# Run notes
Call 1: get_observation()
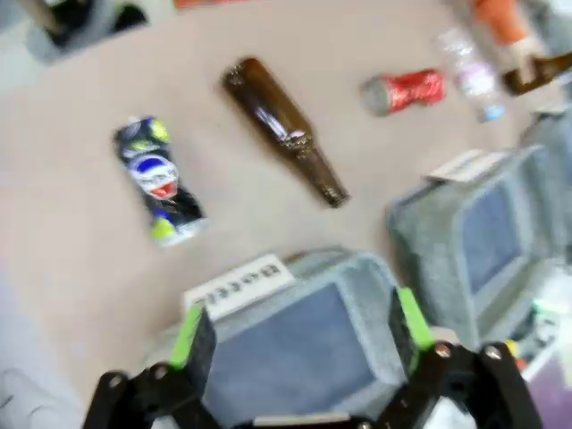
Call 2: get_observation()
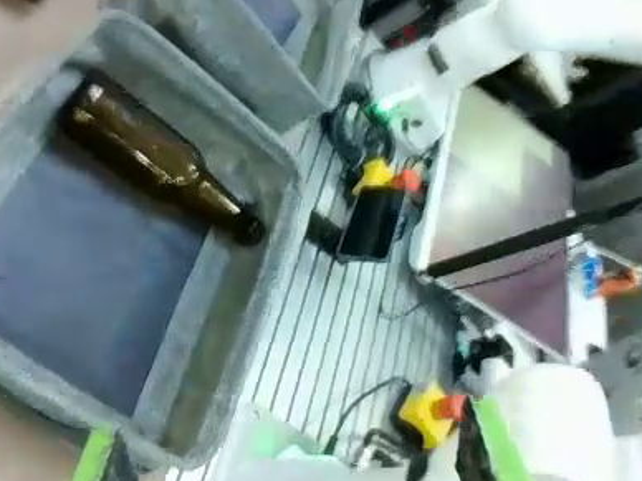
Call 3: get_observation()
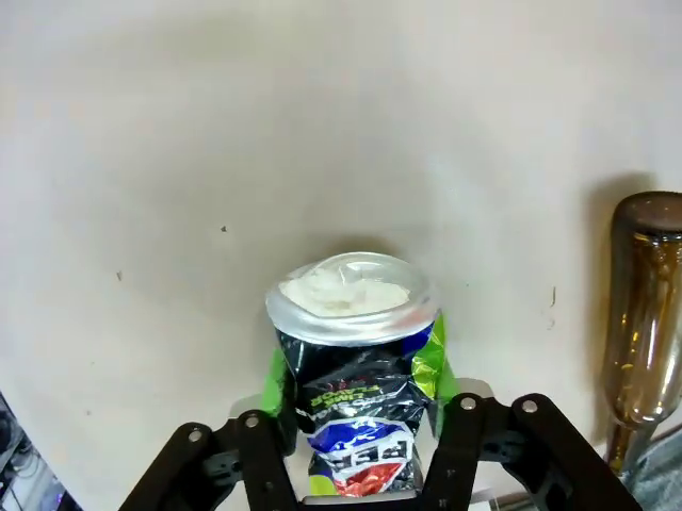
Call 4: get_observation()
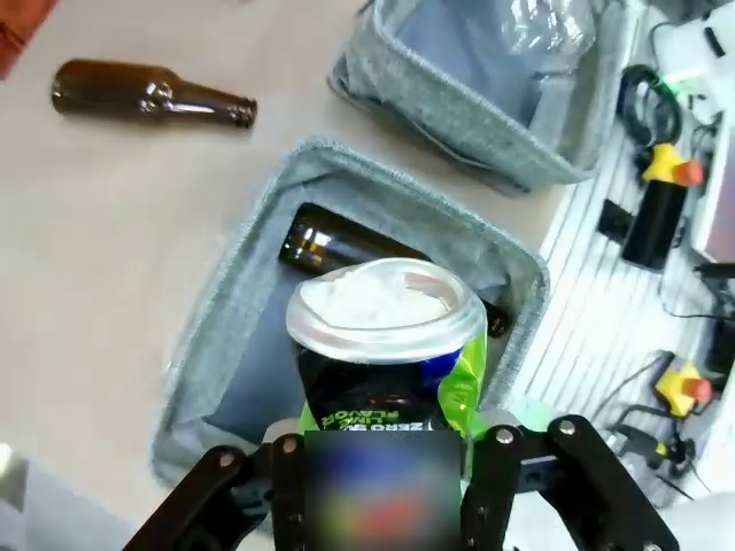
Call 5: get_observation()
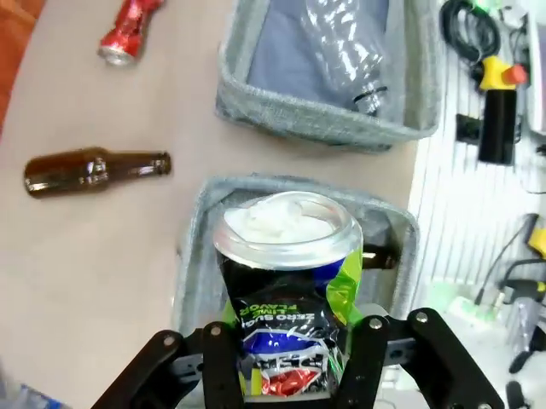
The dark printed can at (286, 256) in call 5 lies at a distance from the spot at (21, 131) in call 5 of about 44.7 centimeters.
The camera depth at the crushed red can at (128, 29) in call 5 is 29.0 centimeters.
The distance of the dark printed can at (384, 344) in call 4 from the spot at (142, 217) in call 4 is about 30.6 centimeters.
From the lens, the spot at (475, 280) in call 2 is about 99.0 centimeters away.
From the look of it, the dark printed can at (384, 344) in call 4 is 10.1 centimeters from the camera.
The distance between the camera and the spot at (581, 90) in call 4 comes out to 35.2 centimeters.
